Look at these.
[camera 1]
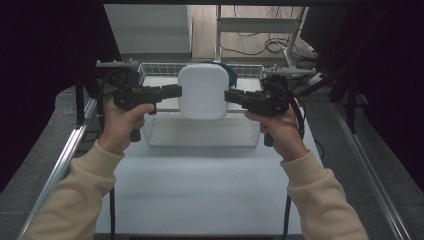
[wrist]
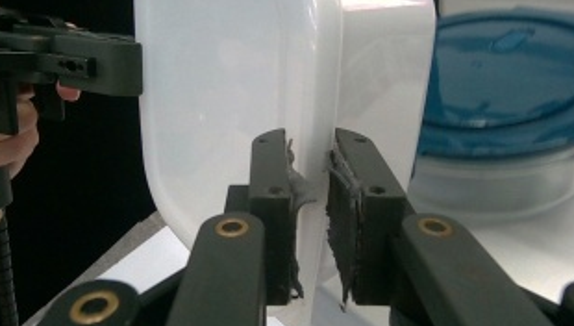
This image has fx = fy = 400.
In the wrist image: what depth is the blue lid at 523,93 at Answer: I'd say 202 mm.
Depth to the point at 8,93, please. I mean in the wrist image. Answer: I'd say 176 mm.
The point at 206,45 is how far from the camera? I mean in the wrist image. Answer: It's about 147 mm away.
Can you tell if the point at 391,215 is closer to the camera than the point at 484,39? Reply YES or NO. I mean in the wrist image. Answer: YES
